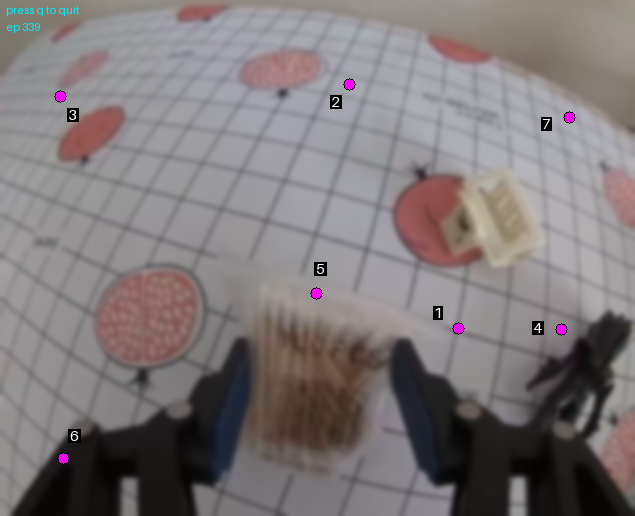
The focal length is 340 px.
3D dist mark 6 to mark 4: 23.3 cm
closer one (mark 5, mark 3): Mark 5
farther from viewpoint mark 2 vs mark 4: Mark 2
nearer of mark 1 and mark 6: Mark 6
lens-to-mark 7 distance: 23.4 cm
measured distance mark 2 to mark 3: 30.9 cm
